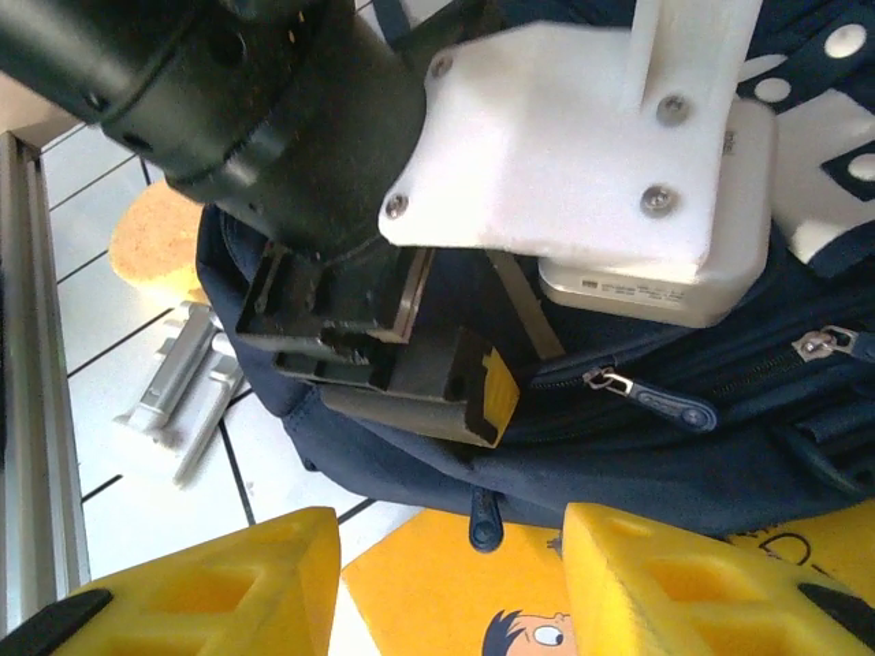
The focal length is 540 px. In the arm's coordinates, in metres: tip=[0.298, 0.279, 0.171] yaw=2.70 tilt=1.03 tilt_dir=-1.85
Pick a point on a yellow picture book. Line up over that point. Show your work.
Yellow picture book: pixel (412, 614)
Where the gripper would land: (542, 603)
Offset right in the picture: about -0.053 m
Offset up in the picture: about -0.002 m
Picture right, in the arm's axes = (cos(yaw), sin(yaw)) = (cos(2.70), sin(2.70)) = (-0.904, 0.427)
Picture up, in the arm's axes = (-sin(yaw), cos(yaw)) = (-0.427, -0.904)
Move = offset right * picture right + offset up * picture up = -0.053 * (-0.904, 0.427) + (-0.002) * (-0.427, -0.904) = (0.049, -0.021) m
New position = tip + move = (0.298, 0.279) + (0.049, -0.021) = (0.347, 0.258) m
Length of the move = sqrt(0.049^2 + (-0.021)^2) = 0.053 m
Lined up to begin with (within 0.02 m)? 0.053 >= 0.02, so no
